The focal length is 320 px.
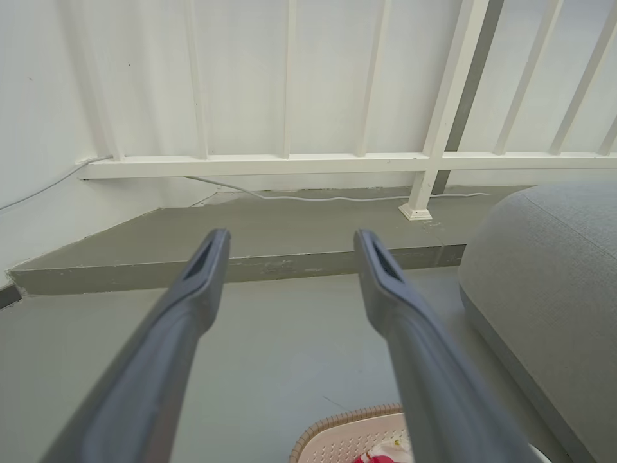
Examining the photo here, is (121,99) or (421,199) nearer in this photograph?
(121,99)

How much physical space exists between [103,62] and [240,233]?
0.48 meters

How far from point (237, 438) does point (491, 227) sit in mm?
557

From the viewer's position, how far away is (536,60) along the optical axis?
0.76 metres

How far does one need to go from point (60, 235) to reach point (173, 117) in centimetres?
40.7

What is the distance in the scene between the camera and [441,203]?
103.4 centimetres

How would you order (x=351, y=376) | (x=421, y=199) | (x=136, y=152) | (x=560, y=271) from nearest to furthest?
1. (x=560, y=271)
2. (x=351, y=376)
3. (x=136, y=152)
4. (x=421, y=199)

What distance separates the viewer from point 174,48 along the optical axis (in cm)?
72.9

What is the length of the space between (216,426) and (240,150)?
749mm

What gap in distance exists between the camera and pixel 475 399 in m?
0.06

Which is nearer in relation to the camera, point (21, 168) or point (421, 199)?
point (21, 168)

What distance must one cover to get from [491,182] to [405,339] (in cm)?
129.1

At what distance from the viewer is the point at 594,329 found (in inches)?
16.26

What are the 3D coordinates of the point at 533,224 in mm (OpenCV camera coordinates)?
(352, -12, 514)

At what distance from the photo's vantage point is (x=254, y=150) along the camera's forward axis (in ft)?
3.22

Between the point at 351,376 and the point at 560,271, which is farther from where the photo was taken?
the point at 351,376

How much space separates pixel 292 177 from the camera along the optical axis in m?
1.02

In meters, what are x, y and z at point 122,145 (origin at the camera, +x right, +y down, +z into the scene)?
(-0.447, -0.208, 0.705)

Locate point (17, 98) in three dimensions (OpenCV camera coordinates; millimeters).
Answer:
(-531, -243, 502)

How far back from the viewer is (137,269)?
0.67 m

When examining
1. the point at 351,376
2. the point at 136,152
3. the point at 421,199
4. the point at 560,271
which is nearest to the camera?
the point at 560,271

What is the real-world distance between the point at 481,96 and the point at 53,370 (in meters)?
1.29

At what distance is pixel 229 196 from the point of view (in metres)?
0.96
